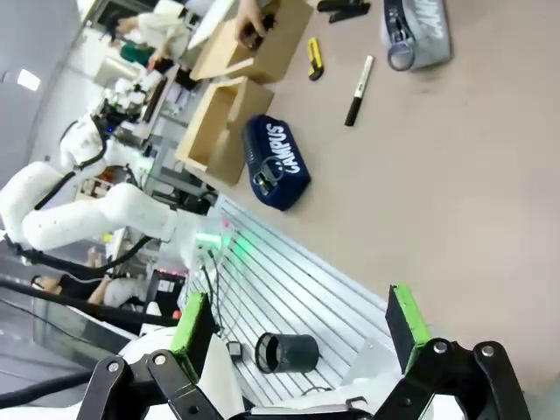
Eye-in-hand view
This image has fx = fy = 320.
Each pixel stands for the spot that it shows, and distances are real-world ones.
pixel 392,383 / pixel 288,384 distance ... 25.2 centimetres.
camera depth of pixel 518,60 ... 33.3 centimetres.
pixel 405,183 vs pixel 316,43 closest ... Pixel 405,183.
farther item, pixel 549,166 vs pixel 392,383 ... Pixel 392,383.
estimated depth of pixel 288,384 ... 62.7 centimetres.
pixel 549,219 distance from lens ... 26.4 centimetres.
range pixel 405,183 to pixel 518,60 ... 27.1 centimetres.
